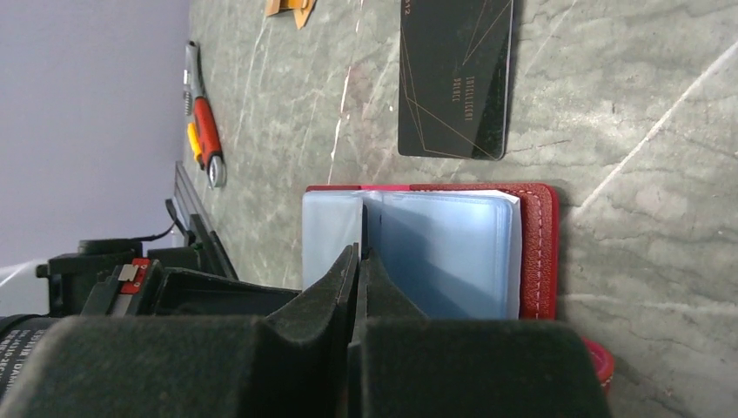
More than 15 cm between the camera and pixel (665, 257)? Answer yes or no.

No.

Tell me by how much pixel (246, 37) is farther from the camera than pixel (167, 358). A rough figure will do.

31 cm.

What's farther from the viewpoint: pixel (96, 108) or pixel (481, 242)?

Pixel (96, 108).

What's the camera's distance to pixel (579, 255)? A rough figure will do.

10 cm.

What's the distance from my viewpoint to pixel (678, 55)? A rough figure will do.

8 cm.

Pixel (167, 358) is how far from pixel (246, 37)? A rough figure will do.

36 cm.

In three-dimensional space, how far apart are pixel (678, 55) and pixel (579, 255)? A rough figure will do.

5 cm.

